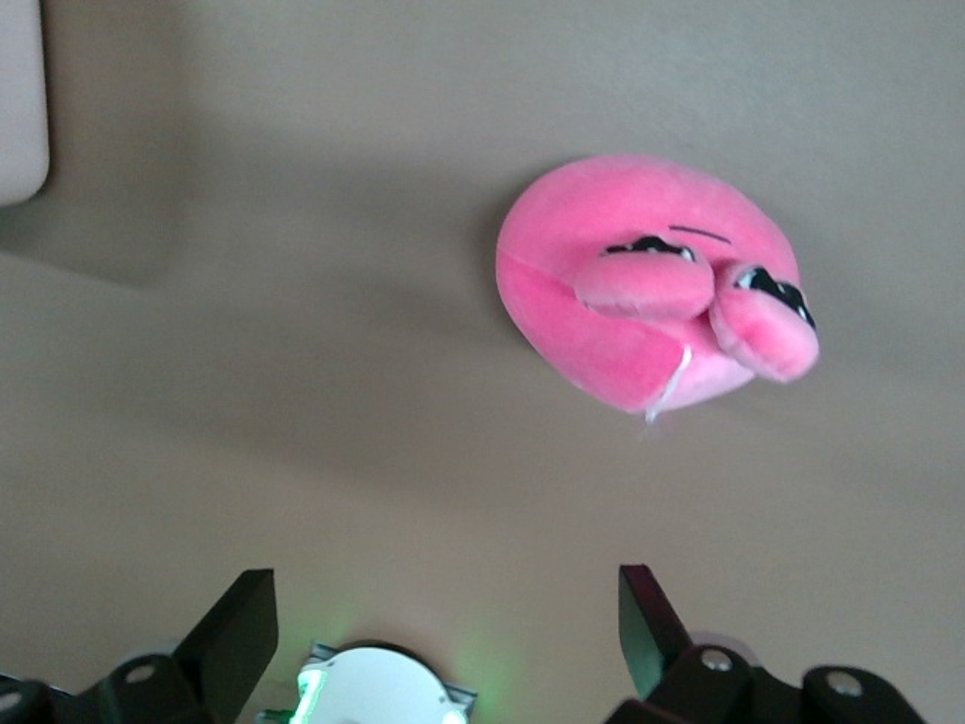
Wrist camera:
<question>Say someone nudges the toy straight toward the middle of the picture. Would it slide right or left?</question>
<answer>left</answer>
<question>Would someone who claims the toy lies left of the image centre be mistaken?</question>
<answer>yes</answer>
